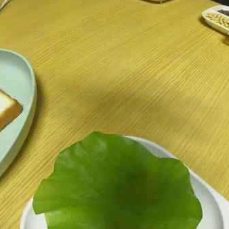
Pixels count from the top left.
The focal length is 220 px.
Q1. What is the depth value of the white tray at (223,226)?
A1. About 12.6cm.

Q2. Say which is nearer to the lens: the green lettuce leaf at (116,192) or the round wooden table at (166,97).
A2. The green lettuce leaf.

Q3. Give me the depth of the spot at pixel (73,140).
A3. About 20.7cm.

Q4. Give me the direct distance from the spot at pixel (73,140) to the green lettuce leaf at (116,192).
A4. About 8.3cm.

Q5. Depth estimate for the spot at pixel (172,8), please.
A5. About 39.2cm.

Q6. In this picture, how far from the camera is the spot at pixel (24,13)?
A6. About 42.8cm.

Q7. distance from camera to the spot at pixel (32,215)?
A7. About 13.8cm.

